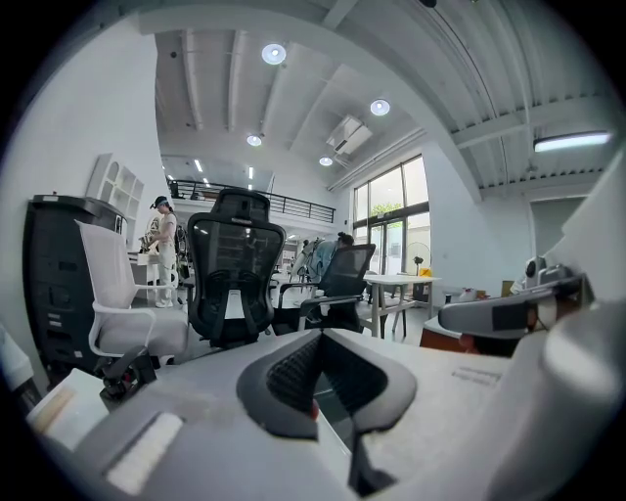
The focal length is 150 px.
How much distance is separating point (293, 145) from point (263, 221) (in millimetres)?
5853

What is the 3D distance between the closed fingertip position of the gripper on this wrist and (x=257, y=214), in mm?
741

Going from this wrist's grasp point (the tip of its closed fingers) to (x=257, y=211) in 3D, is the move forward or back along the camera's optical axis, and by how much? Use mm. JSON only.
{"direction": "forward", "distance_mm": 618}

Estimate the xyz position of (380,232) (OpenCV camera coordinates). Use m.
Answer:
(2.091, -0.698, 4.656)

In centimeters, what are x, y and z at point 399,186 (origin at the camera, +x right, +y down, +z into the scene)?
(248.4, -202.2, 388.5)

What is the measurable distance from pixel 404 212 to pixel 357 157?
2.77 metres

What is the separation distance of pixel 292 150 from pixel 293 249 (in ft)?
13.37

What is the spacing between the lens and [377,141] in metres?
3.87

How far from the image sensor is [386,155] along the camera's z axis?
3.68 metres

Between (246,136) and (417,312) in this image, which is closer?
(417,312)

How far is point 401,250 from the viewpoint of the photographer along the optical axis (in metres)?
3.90

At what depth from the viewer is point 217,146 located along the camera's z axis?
4070 mm

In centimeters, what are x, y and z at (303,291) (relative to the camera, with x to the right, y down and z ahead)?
(-33.7, 95.9, 365.9)

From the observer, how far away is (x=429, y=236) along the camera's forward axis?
3.11 m

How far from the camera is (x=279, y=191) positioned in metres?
5.37

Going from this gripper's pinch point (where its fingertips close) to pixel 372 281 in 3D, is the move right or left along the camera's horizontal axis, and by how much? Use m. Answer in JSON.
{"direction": "right", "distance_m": 0.317}

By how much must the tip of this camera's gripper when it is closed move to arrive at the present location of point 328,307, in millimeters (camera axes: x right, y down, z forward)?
(70, 331, 893)

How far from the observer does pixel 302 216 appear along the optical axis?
5698 millimetres

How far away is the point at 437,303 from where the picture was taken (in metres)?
2.65

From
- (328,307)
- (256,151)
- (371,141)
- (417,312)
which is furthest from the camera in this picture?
(256,151)

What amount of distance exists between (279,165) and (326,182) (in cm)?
208.8

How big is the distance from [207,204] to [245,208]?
504.9cm

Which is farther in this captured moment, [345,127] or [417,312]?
[345,127]

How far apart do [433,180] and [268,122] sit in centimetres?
536.7

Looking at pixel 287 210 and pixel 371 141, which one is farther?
pixel 287 210

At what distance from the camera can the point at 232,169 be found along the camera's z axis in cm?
466.1

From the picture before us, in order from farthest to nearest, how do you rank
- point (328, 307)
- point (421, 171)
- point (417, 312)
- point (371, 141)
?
1. point (371, 141)
2. point (421, 171)
3. point (417, 312)
4. point (328, 307)
